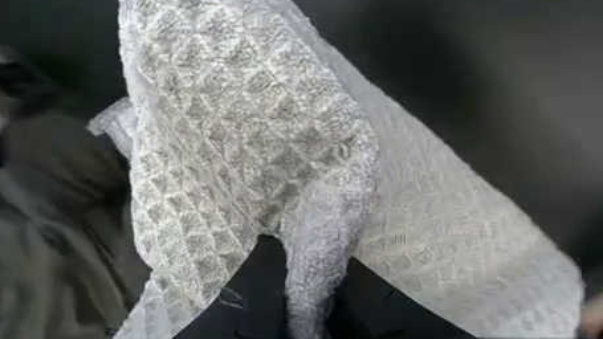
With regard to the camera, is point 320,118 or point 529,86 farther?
point 529,86

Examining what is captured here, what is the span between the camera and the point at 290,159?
0.361ft

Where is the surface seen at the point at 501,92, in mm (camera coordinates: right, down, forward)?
(122, -47, 278)

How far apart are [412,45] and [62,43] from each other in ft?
0.953

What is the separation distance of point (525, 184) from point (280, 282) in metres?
0.269

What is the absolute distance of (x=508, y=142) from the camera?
289 millimetres

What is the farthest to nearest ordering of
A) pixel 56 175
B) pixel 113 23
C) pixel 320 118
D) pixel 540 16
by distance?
pixel 56 175
pixel 113 23
pixel 540 16
pixel 320 118

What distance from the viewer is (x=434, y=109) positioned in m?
0.295

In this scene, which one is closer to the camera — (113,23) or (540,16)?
(540,16)

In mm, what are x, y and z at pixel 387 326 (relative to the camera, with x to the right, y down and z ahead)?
(12, 23, 63)

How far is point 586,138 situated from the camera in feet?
0.904

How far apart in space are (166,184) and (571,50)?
0.793 ft

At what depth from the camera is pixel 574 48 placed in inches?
10.13

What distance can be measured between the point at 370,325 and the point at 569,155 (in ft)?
0.885

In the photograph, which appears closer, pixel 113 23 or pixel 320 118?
pixel 320 118

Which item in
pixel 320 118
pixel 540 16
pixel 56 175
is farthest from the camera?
pixel 56 175

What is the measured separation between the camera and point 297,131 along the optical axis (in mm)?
107

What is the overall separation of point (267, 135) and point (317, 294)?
48mm

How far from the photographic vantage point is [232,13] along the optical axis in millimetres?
110

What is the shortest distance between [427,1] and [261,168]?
0.202 meters

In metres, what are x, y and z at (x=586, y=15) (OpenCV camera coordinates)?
(0.152, -0.083, 0.249)

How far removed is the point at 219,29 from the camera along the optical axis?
0.361 feet

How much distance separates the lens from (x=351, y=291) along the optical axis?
75 millimetres
